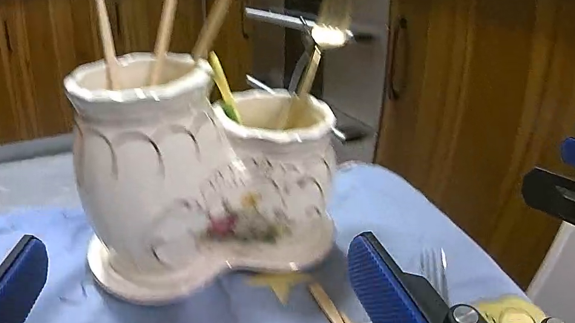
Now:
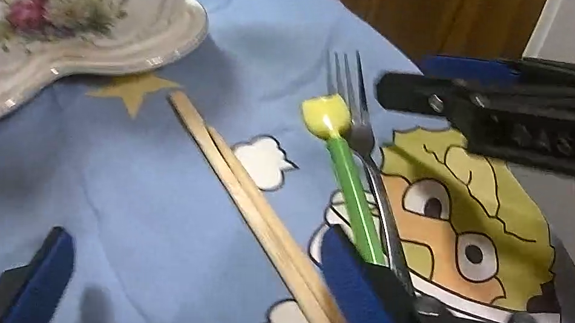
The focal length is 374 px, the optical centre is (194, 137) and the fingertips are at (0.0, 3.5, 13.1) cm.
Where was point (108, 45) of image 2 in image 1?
[271, 250]
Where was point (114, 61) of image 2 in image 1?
[271, 261]
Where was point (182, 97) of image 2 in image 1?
[318, 288]
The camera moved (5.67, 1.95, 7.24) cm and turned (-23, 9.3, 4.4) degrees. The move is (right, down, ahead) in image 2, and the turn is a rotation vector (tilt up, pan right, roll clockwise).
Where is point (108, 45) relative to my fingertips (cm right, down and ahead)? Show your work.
Same point in image 1: (271, 250)
Lens distortion: too large to triangulate
Depth by eye ≈ 18.3 cm
Right of the camera ≈ -4.4 cm
Down from the camera ≈ -4.7 cm
Offset = (right, down, depth) − fingertips = (-4.4, -4.7, 18.3) − (0.0, 3.5, 13.1) = (-4.4, -8.2, 5.2) cm
Is that point where the fingertips would close? no
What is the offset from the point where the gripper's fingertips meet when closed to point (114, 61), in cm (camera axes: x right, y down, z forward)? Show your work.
Same point in image 1: (271, 261)
Lens distortion: too large to triangulate
Depth by eye ≈ 18.8 cm
Right of the camera = (x − centre x) × depth / focal length = (114 − 194) × 18.8 / 374 = -4.0 cm
Down from the camera = (y − centre y) × depth / focal length = (61 − 137) × 18.8 / 374 = -3.8 cm
Offset = (right, down, depth) − fingertips = (-4.0, -3.8, 18.8) − (0.0, 3.5, 13.1) = (-4.0, -7.3, 5.7) cm
Is that point where the fingertips would close? no
